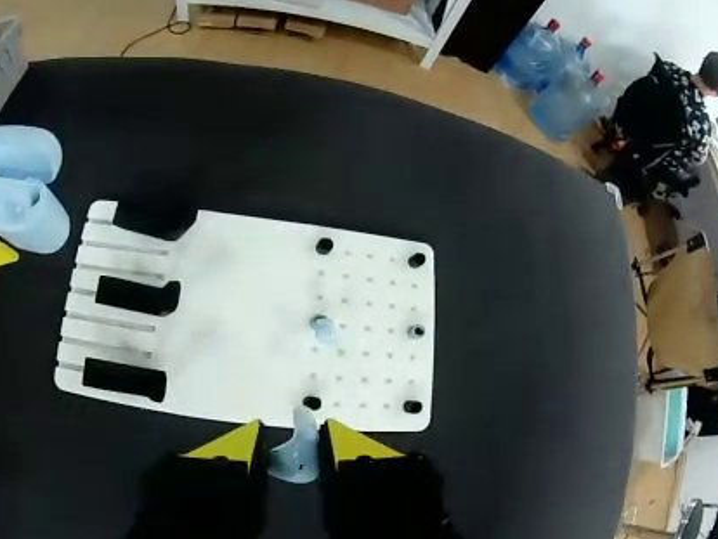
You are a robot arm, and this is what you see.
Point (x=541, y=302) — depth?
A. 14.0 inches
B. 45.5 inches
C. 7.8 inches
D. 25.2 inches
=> A
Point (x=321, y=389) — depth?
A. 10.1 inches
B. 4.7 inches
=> A
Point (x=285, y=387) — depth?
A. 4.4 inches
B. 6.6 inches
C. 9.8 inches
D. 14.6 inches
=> C
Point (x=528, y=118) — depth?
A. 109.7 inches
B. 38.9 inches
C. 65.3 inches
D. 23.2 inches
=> C
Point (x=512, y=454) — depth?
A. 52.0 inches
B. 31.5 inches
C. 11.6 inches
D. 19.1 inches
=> C
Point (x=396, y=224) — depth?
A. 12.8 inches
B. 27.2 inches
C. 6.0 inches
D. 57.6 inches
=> A
